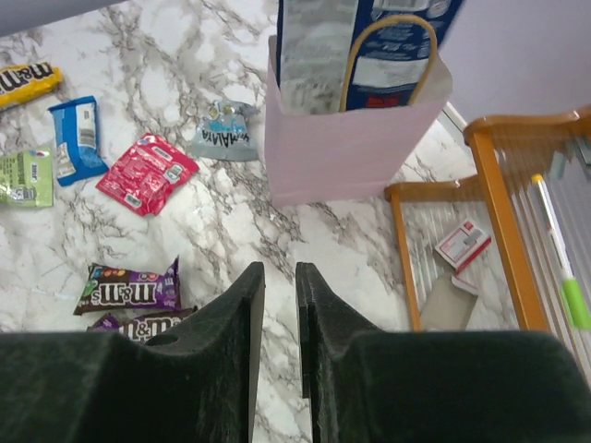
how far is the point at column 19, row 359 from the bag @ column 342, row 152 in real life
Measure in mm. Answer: approximately 353 mm
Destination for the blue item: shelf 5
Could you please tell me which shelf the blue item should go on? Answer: The blue item should go on shelf 5.
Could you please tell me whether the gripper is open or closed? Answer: The gripper is open, with a gap between its fingers.
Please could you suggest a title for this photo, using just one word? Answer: Assortment
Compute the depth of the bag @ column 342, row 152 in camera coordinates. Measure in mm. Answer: approximately 368 mm
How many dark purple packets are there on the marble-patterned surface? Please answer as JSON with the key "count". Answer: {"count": 2}
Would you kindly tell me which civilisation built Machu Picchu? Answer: Machu Picchu was built by the Inca.
